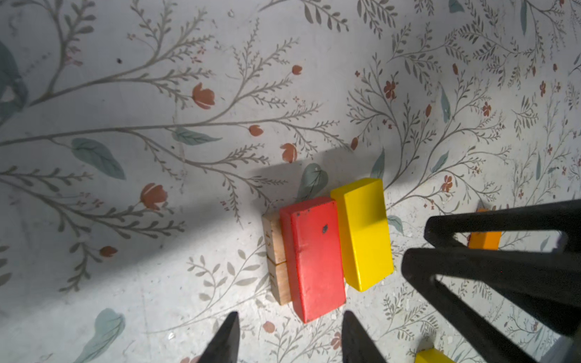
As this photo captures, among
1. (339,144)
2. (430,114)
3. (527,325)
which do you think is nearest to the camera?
(339,144)

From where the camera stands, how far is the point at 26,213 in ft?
0.318

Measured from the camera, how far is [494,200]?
0.265 metres

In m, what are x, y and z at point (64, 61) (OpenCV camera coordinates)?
(-0.094, -0.046, 0.100)

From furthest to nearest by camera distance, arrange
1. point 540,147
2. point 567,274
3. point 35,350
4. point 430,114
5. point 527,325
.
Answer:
point 527,325 → point 540,147 → point 430,114 → point 35,350 → point 567,274

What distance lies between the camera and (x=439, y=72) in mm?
207

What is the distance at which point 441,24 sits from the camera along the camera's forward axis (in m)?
0.205

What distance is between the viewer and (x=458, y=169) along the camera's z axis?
0.230 metres

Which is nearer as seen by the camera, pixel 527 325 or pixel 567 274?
pixel 567 274

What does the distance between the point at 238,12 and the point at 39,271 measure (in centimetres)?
14.7

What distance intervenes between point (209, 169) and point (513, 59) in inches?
13.18

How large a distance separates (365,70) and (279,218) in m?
0.117

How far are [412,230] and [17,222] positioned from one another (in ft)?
0.804

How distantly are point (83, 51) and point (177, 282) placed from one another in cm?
10.8

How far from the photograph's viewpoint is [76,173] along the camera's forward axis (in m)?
0.103

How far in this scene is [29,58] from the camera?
0.095 metres

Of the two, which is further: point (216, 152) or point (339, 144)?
point (339, 144)

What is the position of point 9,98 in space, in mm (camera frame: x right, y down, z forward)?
(-110, -30, 93)

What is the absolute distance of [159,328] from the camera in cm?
12.1

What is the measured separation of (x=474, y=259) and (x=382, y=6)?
0.547 feet

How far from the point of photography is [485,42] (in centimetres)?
23.5

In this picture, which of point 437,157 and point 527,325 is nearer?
point 437,157

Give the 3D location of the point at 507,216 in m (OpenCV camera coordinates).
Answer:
(0.114, 0.018, 0.125)
